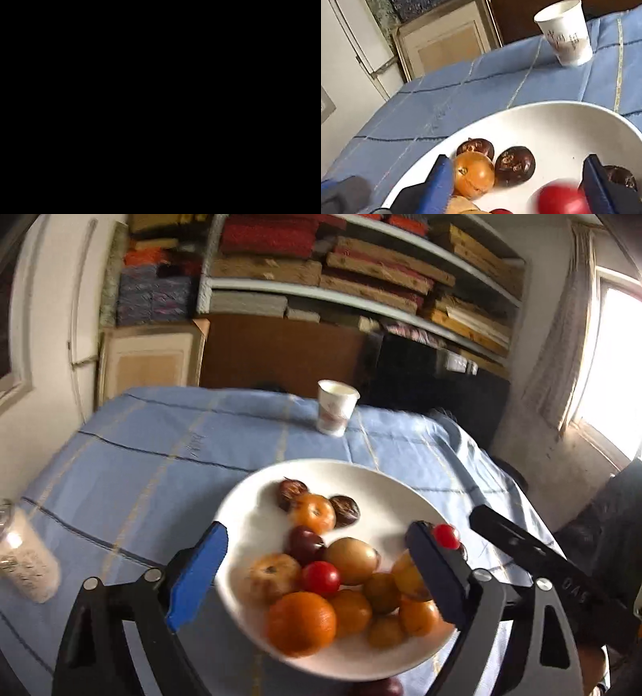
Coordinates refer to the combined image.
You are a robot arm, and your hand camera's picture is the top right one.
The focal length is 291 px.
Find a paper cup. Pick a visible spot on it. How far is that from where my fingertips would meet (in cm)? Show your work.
Where the fingertips would meet: at (522, 167), depth ≈ 12.9 cm
Paper cup: at (565, 38), depth ≈ 40.4 cm
Forward = object depth - fingertip depth = 40.4 - 12.9 = 27.5 cm
Right of the fingertips ≈ 6.3 cm
Down from the fingertips ≈ -10.5 cm
Straight-line distance = √(forward² + right² + down²) = √(27.5² + 6.3² + (-10.5)²) = 30.1 cm
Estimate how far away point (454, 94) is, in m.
0.533
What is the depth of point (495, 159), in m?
0.304
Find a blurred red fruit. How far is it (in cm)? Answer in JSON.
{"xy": [562, 208], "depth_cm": 14.8}
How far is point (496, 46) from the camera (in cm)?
134.1
